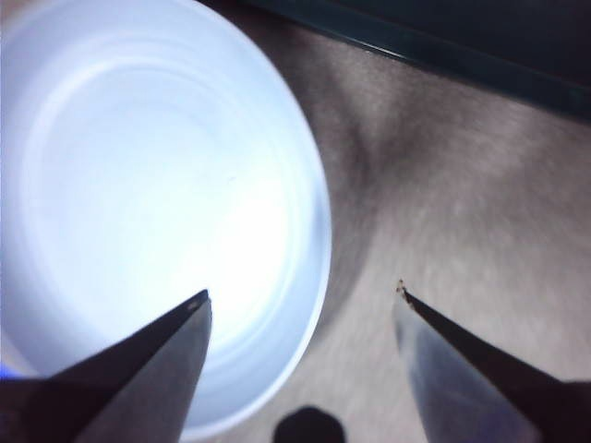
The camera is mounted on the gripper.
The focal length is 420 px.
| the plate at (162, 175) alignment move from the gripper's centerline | Left 6.8 cm / up 1.9 cm. |
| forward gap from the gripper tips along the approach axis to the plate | 9.2 cm. |
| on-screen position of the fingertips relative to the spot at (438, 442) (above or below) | Above. |
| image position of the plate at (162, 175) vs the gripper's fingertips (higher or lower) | Higher. |
